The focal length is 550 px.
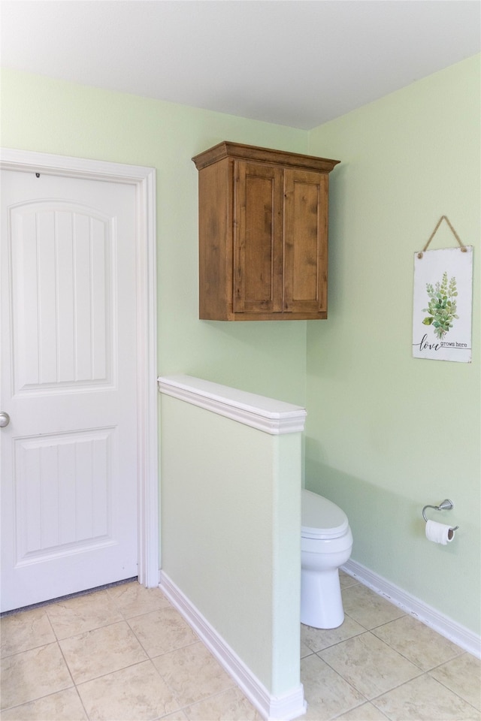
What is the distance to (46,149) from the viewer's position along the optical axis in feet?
7.73

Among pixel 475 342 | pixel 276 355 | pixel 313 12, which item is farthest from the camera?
pixel 276 355

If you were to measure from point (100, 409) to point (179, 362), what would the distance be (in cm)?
44

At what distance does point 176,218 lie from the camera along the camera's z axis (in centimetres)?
269

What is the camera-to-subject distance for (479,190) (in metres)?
2.12

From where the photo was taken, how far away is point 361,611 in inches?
98.7

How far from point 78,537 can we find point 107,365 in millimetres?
830

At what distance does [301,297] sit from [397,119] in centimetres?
91

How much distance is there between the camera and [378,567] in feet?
8.84

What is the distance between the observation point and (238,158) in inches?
96.7

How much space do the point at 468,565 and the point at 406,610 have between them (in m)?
0.45

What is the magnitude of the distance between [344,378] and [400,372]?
404mm

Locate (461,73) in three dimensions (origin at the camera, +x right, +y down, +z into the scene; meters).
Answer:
(0.87, -1.13, 2.17)

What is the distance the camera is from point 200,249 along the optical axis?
2729 millimetres

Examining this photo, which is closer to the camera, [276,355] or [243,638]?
[243,638]

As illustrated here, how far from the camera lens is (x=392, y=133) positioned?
8.24 feet

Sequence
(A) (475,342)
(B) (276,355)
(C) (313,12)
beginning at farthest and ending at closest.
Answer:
(B) (276,355) → (A) (475,342) → (C) (313,12)

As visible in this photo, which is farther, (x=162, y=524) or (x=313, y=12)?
(x=162, y=524)

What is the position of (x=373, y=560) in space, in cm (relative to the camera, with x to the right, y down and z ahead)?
(66, 99, 272)

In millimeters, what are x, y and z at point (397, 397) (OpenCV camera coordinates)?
(729, 172, 2549)

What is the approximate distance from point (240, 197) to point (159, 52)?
653 millimetres

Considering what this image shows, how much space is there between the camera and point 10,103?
7.44 feet

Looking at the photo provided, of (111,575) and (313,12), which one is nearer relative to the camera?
(313,12)
